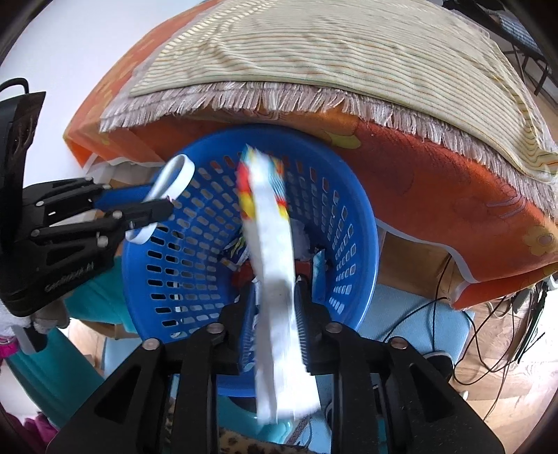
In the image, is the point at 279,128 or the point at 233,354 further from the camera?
the point at 279,128

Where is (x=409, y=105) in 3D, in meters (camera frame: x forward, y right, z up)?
(0.105, 0.091, 0.085)

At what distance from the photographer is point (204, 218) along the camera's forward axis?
30.6cm

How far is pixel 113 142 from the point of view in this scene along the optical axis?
0.301 meters

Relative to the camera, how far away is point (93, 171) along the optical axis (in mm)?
587

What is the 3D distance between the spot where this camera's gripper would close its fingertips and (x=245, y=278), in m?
0.274

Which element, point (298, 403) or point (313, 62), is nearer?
point (298, 403)

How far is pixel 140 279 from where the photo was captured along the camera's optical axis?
0.204m

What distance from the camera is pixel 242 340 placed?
0.238ft

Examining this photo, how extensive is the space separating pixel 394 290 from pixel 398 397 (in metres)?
0.363

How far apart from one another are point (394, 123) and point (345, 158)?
0.200 feet

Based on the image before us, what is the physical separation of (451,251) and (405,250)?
0.126 metres

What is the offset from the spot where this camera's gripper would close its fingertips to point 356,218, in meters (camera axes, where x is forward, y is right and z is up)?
(0.025, 0.061, 0.047)

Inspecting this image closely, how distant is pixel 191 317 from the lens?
24.5 centimetres

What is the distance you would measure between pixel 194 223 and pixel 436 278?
448mm

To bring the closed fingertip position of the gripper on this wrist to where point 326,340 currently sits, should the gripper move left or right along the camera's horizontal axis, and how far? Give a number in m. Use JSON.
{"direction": "right", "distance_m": 0.018}

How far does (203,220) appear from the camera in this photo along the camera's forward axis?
1.006 feet

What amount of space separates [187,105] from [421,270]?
446mm

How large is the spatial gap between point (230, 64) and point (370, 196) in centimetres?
19.5

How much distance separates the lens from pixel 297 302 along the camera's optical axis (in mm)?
99

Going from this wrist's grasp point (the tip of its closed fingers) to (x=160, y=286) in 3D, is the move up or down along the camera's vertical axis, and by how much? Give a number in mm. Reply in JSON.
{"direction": "down", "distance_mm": 30}

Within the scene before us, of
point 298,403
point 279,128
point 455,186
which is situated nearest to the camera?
point 298,403

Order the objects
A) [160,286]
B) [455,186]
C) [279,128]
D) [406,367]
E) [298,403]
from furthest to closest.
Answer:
1. [160,286]
2. [279,128]
3. [455,186]
4. [298,403]
5. [406,367]

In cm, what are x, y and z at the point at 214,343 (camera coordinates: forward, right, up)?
(6.8, -2.2, -4.0)

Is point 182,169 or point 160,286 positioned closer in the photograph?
point 182,169

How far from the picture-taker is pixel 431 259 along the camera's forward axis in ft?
1.116

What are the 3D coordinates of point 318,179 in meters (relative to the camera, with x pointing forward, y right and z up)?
(0.207, 0.044, 0.052)
